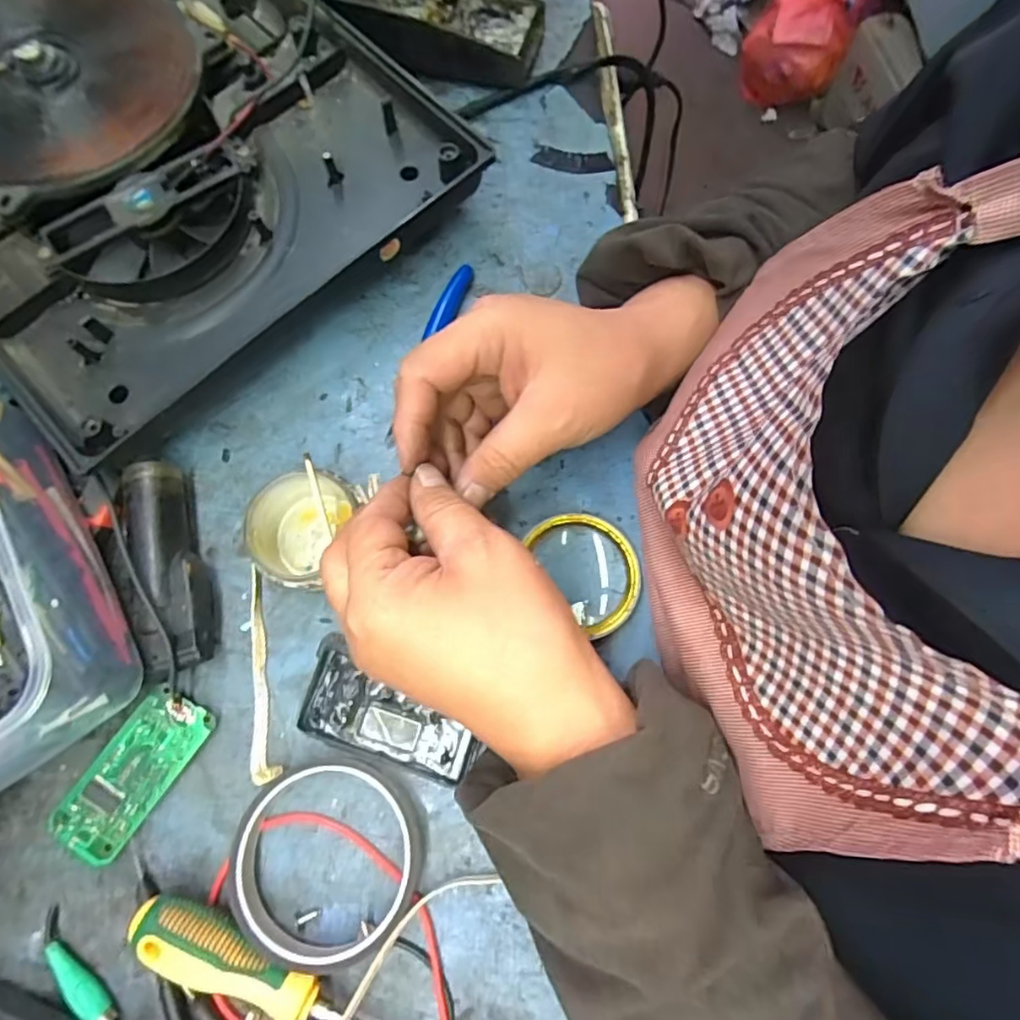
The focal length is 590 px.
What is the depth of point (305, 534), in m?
0.303
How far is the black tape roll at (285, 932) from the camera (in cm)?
28.7
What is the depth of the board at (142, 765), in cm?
30.1
